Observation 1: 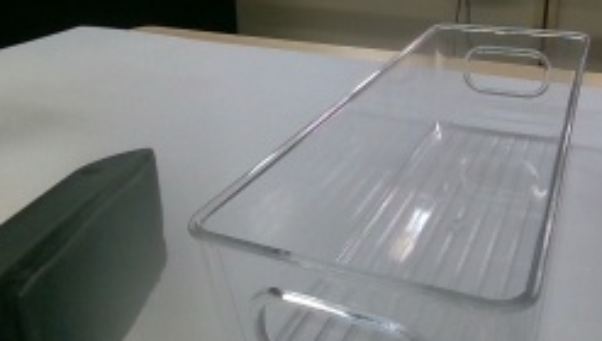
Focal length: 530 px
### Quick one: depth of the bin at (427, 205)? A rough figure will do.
Approx. 11 inches.

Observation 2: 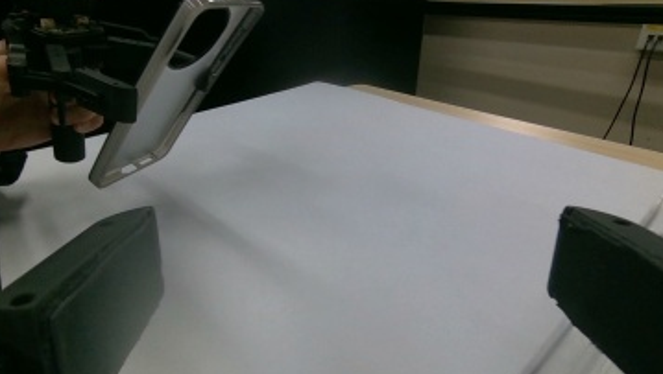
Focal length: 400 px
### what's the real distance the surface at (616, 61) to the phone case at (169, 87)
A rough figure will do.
Approx. 58 inches.

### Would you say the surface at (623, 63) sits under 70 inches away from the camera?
Yes.

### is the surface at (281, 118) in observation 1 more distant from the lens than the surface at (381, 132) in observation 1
Yes.

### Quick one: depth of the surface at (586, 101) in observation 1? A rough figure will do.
Approx. 15 inches.

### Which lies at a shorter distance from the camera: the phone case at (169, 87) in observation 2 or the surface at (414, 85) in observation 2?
The phone case at (169, 87) in observation 2.

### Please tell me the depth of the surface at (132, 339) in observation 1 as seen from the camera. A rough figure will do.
Approx. 9 inches.

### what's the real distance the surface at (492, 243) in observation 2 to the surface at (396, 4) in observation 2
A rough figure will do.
Approx. 51 inches.

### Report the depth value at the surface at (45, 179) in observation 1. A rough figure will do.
Approx. 14 inches.

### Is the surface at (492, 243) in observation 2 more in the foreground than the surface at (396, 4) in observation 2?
Yes.

